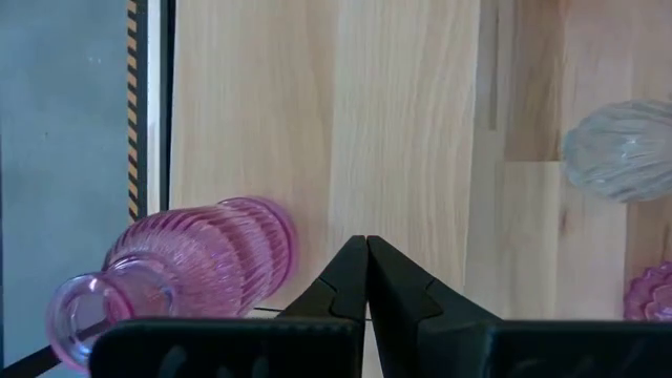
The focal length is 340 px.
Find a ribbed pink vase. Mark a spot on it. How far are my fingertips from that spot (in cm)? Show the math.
Where the fingertips would meet: pixel (369, 251), depth ≈ 11.0 cm
Ribbed pink vase: pixel (200, 260), depth ≈ 15.2 cm
Forward = object depth − fingertip depth = 15.2 − 11.0 = 4.2 cm
Right of the fingertips ≈ -7.2 cm
Down from the fingertips ≈ 1.2 cm
Straight-line distance = √(forward² + right² + down²) = √(4.2² + (-7.2)² + 1.2²) = 8.4 cm
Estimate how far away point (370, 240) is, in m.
0.10
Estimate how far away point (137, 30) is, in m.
1.19
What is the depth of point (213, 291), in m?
0.15
